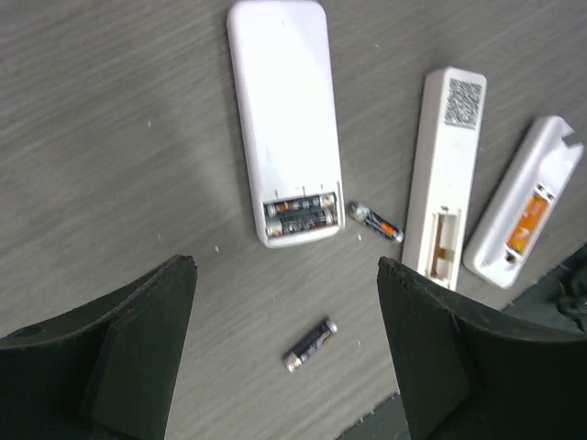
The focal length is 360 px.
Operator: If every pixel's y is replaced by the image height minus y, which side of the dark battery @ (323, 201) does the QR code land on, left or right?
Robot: Right
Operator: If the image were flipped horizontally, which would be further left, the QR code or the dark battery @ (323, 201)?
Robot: The QR code
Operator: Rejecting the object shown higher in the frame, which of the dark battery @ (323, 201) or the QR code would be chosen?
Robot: The dark battery
